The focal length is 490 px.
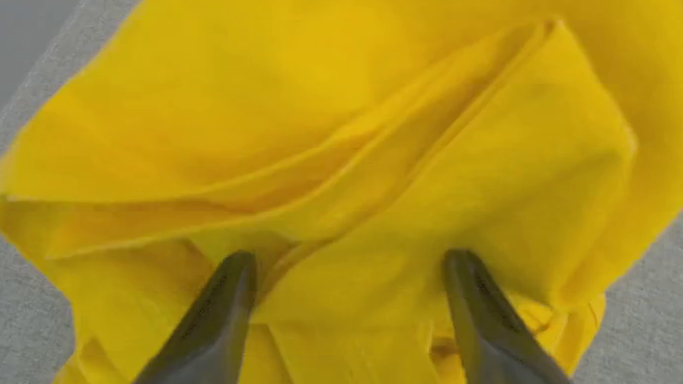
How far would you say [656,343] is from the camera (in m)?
0.158

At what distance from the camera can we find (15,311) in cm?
16.1

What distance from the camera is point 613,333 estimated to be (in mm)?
159

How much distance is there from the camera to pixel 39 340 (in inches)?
6.15

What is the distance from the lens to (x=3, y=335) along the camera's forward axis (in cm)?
15.8

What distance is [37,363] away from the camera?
15.3 centimetres
